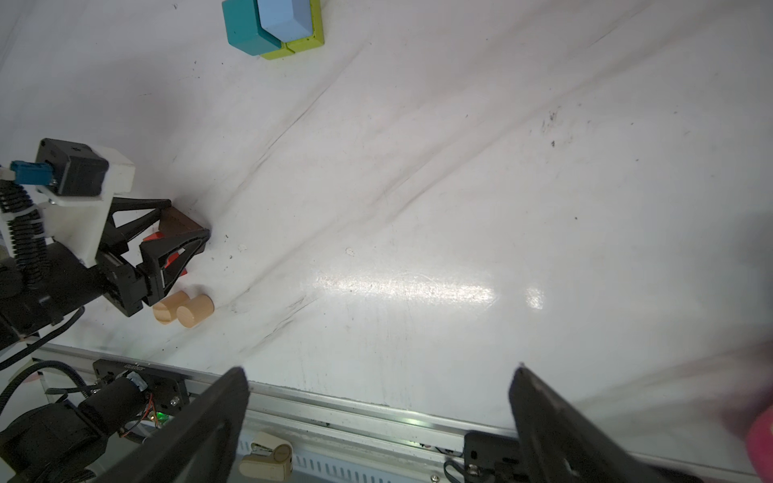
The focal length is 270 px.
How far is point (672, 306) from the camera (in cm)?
21.2
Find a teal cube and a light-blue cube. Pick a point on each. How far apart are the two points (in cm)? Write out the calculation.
Teal cube: pixel (251, 39), depth ≈ 21.7 cm
Light-blue cube: pixel (286, 15), depth ≈ 20.3 cm
Gap in the image plane ≈ 3.4 cm
Depth gap = 21.7 − 20.3 = 1.4 cm
Total distance = √(gap in the image plane² + depth gap²) = √(3.4² + 1.4²) = 3.7 cm
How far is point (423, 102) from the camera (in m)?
0.231
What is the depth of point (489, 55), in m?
0.210
